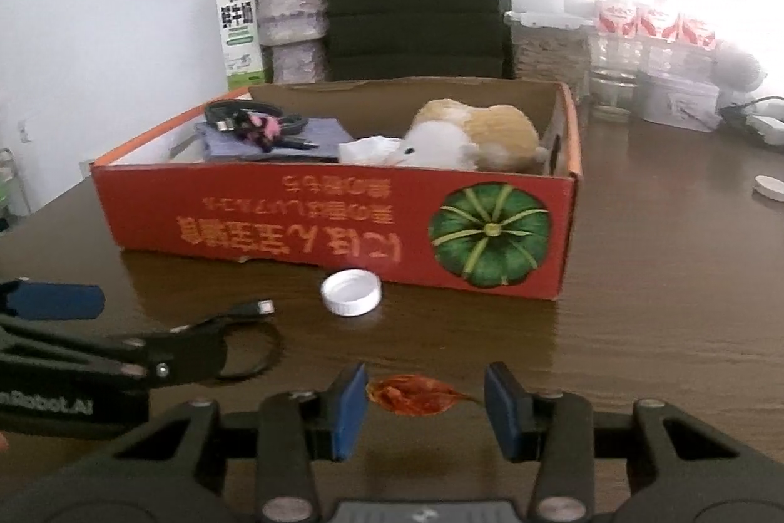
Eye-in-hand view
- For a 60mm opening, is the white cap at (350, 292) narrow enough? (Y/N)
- Y.
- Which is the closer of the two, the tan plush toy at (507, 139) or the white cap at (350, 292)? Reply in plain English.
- Of the tan plush toy at (507, 139) and the white cap at (350, 292), the shallower in depth is the white cap.
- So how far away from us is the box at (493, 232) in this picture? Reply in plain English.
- The box at (493, 232) sits 226mm from the camera.
